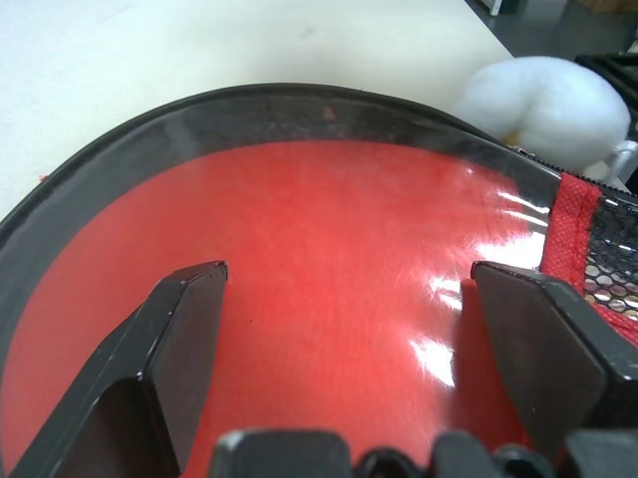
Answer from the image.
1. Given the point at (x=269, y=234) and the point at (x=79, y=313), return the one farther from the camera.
The point at (x=269, y=234)
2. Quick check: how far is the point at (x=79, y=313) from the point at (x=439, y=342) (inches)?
3.7 inches
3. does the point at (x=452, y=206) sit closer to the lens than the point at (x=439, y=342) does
No
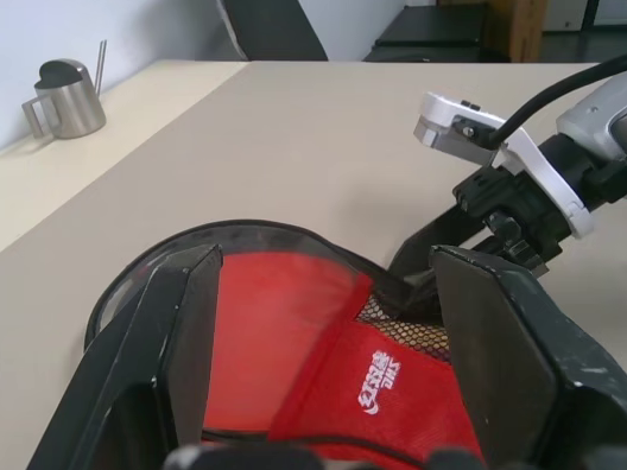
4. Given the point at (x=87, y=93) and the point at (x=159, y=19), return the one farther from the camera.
The point at (x=159, y=19)
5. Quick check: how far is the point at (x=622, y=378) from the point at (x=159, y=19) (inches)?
35.9 inches
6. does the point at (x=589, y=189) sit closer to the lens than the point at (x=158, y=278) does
No
